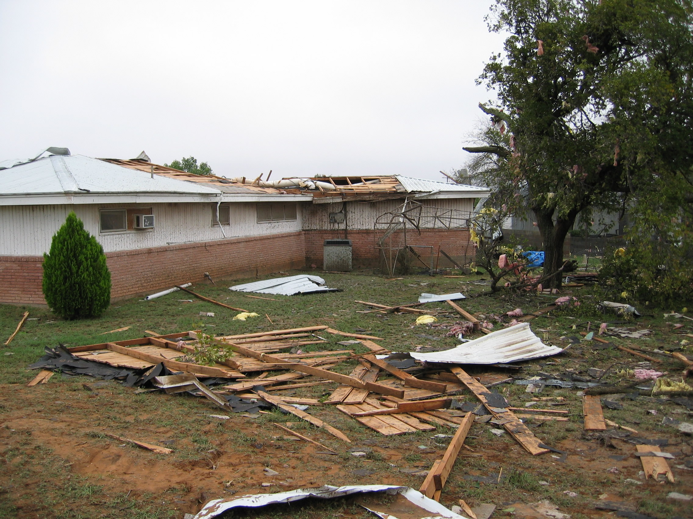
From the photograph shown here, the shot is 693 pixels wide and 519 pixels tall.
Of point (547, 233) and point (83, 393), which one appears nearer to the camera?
point (83, 393)

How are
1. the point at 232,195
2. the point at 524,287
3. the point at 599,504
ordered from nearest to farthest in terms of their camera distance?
the point at 599,504
the point at 524,287
the point at 232,195

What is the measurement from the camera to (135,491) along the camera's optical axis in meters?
4.41

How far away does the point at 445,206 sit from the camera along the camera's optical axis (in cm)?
2362

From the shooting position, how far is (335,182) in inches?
1018

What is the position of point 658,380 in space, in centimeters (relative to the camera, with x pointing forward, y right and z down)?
(723, 415, 161)

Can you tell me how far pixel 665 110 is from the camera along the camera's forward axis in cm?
1137

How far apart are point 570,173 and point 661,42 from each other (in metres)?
3.24

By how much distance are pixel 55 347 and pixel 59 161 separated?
28.3 ft

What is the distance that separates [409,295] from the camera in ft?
52.4

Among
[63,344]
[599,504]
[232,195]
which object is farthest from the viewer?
[232,195]

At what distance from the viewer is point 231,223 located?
771 inches

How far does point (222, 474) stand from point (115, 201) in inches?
404

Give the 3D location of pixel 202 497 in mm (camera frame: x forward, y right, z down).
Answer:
(4352, -1155, 1907)

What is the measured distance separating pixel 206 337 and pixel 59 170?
8.71m

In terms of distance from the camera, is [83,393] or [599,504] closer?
[599,504]

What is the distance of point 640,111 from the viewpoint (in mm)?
11250

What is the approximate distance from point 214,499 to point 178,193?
41.2 ft

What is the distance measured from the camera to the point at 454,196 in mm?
23281

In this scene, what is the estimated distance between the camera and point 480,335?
10.9 meters

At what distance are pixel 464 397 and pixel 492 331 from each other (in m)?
4.17

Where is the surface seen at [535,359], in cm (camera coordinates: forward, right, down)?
(889, 309, 164)
